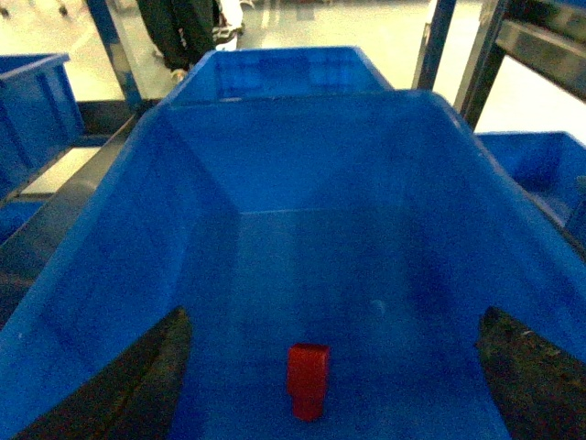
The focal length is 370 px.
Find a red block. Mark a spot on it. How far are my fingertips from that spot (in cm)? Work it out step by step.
Where the fingertips would meet: pixel (330, 312), depth ≈ 10.1 cm
Red block: pixel (309, 379), depth ≈ 28.0 cm
Forward = object depth − fingertip depth = 28.0 − 10.1 = 17.9 cm
Right of the fingertips ≈ -0.1 cm
Down from the fingertips ≈ 9.2 cm
Total distance = √(forward² + right² + down²) = √(17.9² + (-0.1)² + 9.2²) = 20.1 cm
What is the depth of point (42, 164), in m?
0.731
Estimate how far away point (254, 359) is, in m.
0.362
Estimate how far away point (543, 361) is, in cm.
7.8
